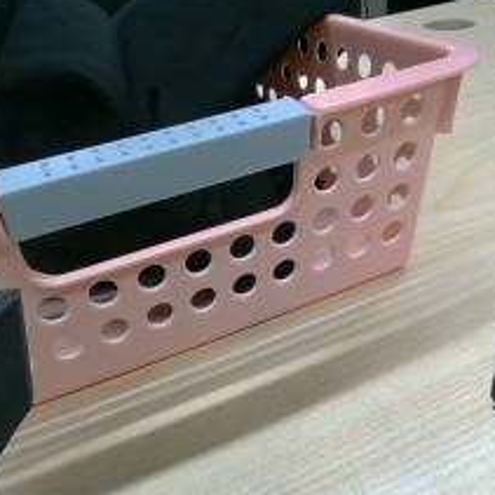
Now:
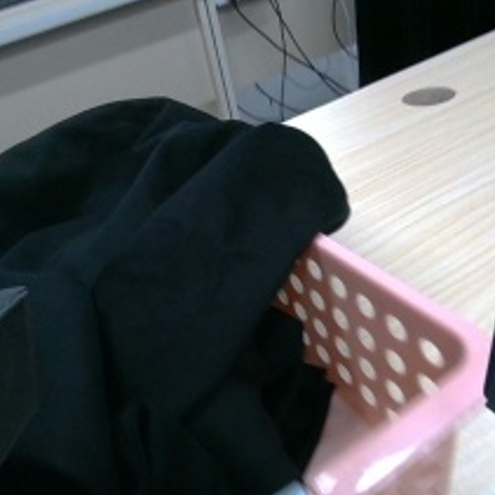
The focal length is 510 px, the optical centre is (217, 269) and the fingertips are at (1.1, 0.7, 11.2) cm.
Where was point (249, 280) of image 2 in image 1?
[263, 34]
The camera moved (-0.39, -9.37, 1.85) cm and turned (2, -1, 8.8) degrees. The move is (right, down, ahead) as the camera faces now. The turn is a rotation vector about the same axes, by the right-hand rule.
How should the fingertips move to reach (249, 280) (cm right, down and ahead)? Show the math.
In image 1: (263, 34)
Lens distortion: small
Corrected for the turn = (263, 34) rotated by (-2, 1, -8.8) degrees = (237, 50)
Shift in y = 50 - 280 = -230 px
Pixels from centre = 50 - 269 = -219 px
Depth = (focal length * move down - pixels from centre * move ahead) / shift = (510 * (-9.37) - (-219) * 1.85) / (-230) = (-4778.7 - (-405.15)) / (-230) = -4373.55 / (-230) = 19.0 cm
Right of the camera = (x - centre x) * depth / focal length = (249 - 217) * 19.0 / 510 = 1.2 cm
Down from the camera = (y - centre y) * depth / focal length = (280 - 269) * 19.0 / 510 = 0.4 cm
From the fingertips = (right, down, depth) - fingertips = (1.2, 0.4, 19.0) - (1.1, 0.7, 11.2) = (0.1, -0.3, 7.8) cm
Between the fingers? no
